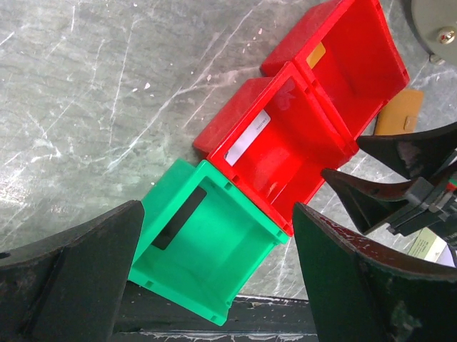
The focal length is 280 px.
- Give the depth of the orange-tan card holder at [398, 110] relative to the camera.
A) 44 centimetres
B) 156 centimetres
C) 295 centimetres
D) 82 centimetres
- A
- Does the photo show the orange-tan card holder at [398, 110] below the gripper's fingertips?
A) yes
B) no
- B
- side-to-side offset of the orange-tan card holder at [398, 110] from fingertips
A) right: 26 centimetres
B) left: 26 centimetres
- A
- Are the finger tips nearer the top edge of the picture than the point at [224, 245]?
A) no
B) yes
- B
